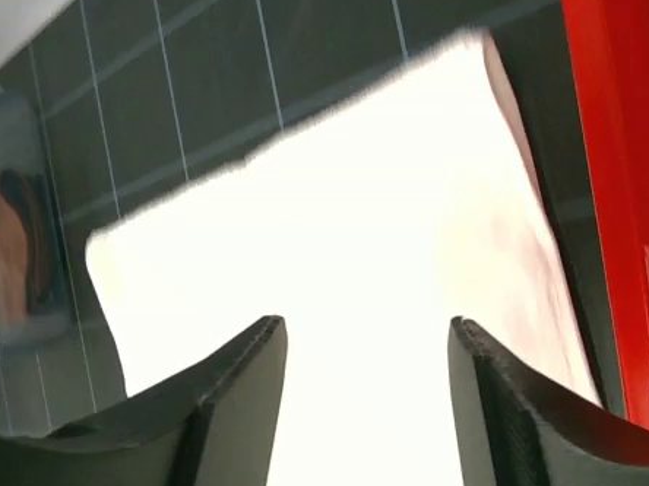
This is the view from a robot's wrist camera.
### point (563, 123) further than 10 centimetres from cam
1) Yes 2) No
1)

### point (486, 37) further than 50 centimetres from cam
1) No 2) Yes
1)

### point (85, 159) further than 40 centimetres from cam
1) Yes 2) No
1)

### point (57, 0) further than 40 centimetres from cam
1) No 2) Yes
2)

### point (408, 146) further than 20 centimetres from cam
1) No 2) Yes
2)

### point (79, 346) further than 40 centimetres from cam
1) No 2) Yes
2)

